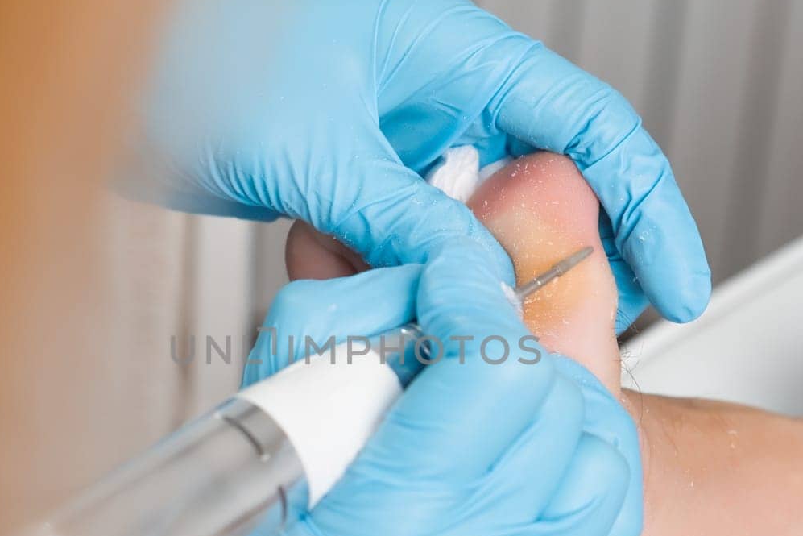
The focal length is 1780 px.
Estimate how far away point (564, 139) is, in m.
0.478
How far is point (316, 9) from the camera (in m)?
0.484
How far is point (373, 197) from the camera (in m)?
0.454
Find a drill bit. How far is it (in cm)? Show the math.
Position in the image: (552, 272)
Endpoints: (515, 296), (593, 247)
Size in pixels = sqrt((593 - 515)^2 + (296 - 247)^2) = 92 px
True size: about 2.3 cm
Depth = focal length * true size / size in pixels = 1780 * 2.3 / 92 = 44.5 cm
